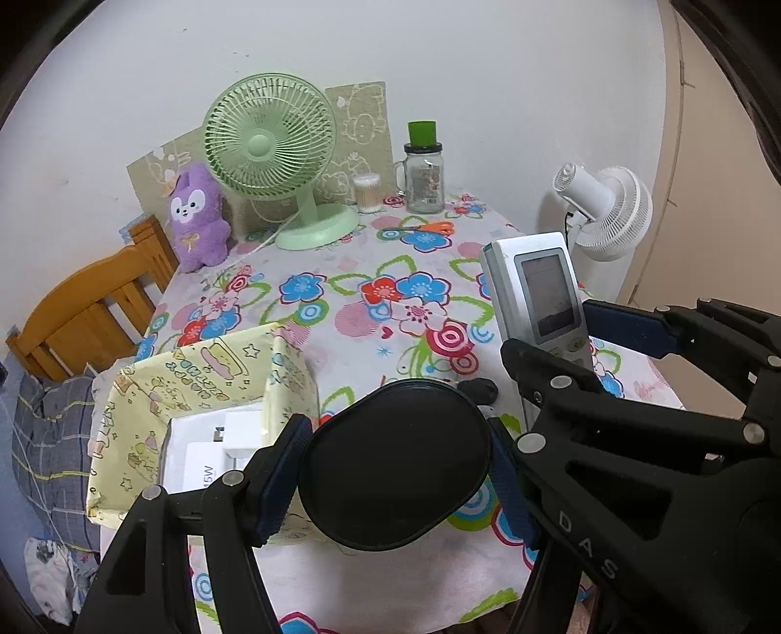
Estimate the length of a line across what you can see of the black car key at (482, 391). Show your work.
True size ~ 3.4 cm
Edges: (468, 379), (495, 402)
Size in pixels = sqrt((495 - 468)**2 + (402 - 379)**2) = 35 px
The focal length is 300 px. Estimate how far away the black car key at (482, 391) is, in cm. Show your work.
Distance from the camera = focal length * true size / size in pixels = 300 * 3.4 / 35 = 29.1 cm
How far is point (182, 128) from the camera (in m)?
0.382
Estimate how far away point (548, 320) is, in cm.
12.1
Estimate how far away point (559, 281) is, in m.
0.123
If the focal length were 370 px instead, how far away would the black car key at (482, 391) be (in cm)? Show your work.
Distance from the camera = focal length * true size / size in pixels = 370 * 3.4 / 35 = 35.9 cm
